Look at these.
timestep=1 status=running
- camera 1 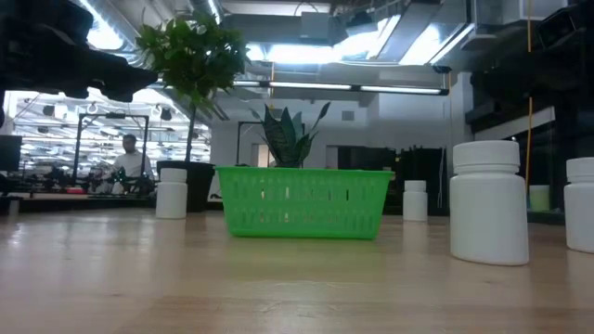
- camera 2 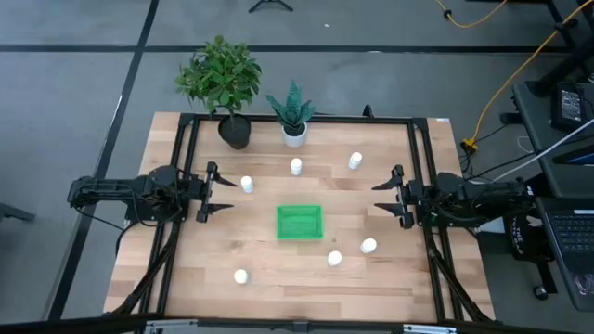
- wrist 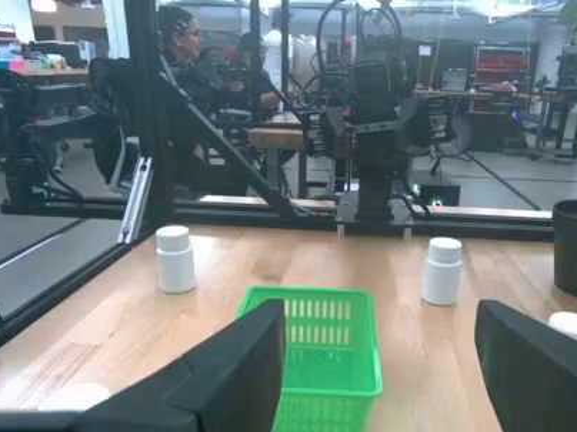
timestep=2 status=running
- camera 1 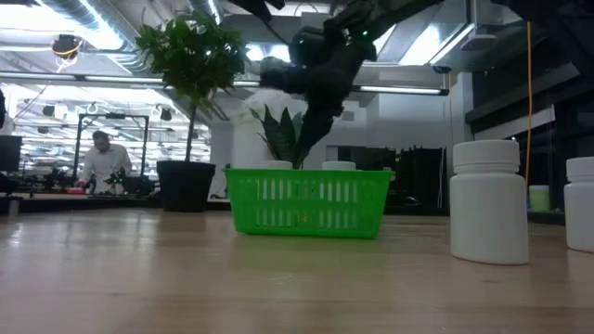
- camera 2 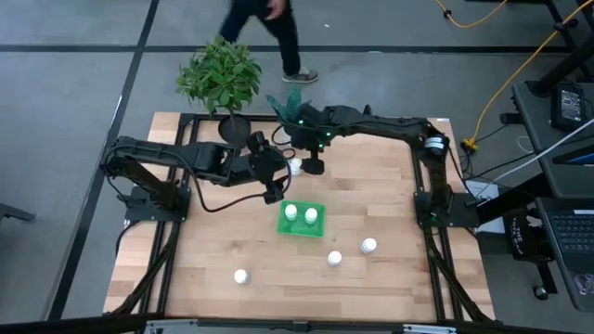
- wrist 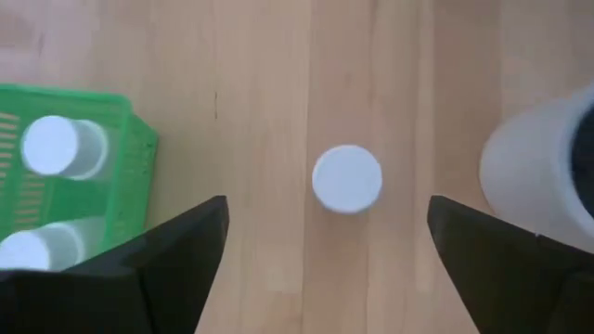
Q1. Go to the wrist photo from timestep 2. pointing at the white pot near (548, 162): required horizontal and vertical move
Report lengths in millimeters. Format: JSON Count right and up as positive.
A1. {"right_mm": 117, "up_mm": 4}

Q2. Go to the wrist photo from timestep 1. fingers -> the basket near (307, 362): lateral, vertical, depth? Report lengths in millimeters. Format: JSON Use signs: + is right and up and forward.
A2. {"right_mm": -37, "up_mm": -183, "forward_mm": 263}

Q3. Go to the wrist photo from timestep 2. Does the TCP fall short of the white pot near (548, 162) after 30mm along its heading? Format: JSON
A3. {"result": true}

